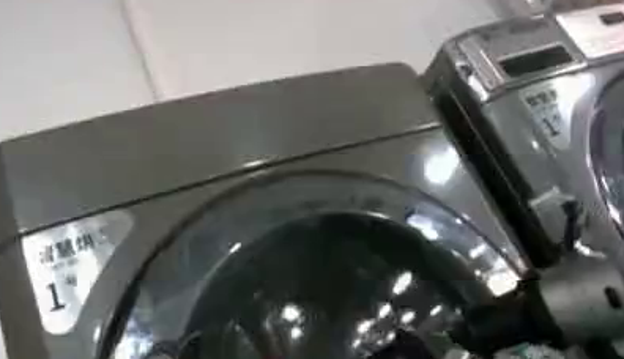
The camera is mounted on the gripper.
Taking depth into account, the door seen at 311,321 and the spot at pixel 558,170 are 49cm apart.
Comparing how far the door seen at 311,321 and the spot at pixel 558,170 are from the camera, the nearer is the door seen at 311,321.
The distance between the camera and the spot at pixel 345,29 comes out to 227cm.
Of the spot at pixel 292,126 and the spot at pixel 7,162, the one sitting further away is the spot at pixel 292,126.
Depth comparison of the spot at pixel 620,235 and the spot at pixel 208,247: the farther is the spot at pixel 620,235.
